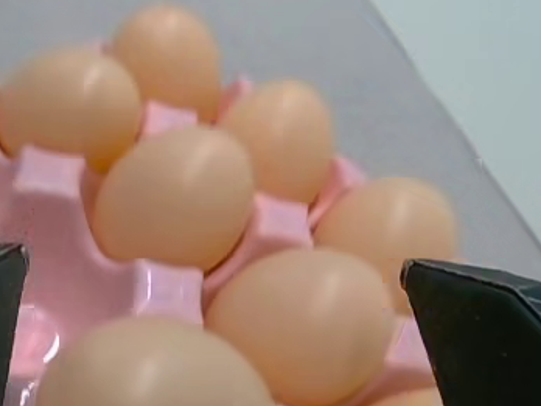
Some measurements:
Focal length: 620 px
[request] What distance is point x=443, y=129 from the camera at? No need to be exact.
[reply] 32cm
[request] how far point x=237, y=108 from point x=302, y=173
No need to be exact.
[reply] 3cm
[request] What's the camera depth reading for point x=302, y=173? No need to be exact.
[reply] 19cm
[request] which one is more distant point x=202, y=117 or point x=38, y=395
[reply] Point x=202, y=117
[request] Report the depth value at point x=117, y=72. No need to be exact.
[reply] 17cm
